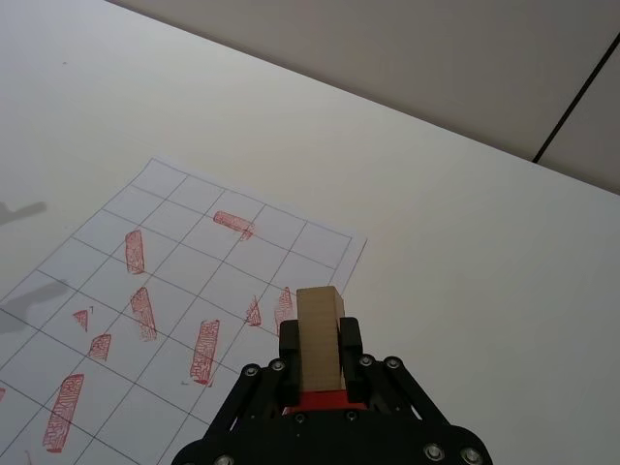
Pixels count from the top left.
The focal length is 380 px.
Input: Straight-line distance, the surface at x=323, y=431 to the surface at x=482, y=124 in centimetres? Answer in JSON.
Output: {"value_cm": 34.6}
Input: The blocky tan wooden stamp @ x=318, y=328 and the surface at x=137, y=71: which is further from the camera? Answer in JSON.
Output: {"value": "surface at x=137, y=71"}
Input: Which one's further back, the surface at x=481, y=67 or the surface at x=105, y=351? Answer in JSON.
Output: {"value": "surface at x=481, y=67"}
Input: Give the depth of the surface at x=482, y=124 relative to the camera. In centimetres, please. Answer in JSON.
Output: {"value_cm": 36.7}
Input: Is the distance from the camera to the surface at x=323, y=431 smaller than the distance from the camera to the surface at x=439, y=85? Answer in JSON.
Output: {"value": true}
Input: how far away is the surface at x=313, y=297 from the camera in this shot
In centimetres, please. Answer in JSON.
Output: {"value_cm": 17.3}
